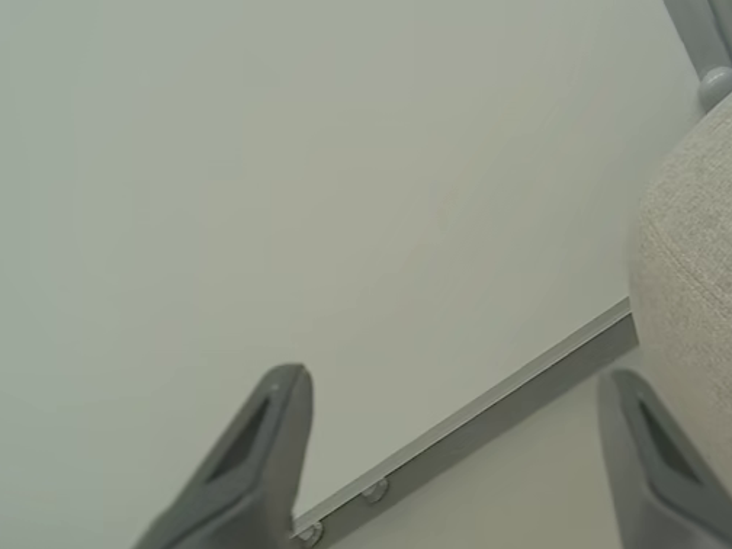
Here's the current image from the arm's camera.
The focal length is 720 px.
[request] In this picture, how far from the camera is the spot at pixel column 285, row 127, in centimeters? No need to be exact.
[reply] 64cm
[request] how much farther is the spot at pixel column 102, row 164 compared to the spot at pixel column 251, row 481
Measure in centimeters. No need to be exact.
[reply] 56cm
[request] Tell me the distance between the spot at pixel column 590, row 109 and the spot at pixel column 536, row 282. Measure in centimeters. No need to be exact.
[reply] 18cm
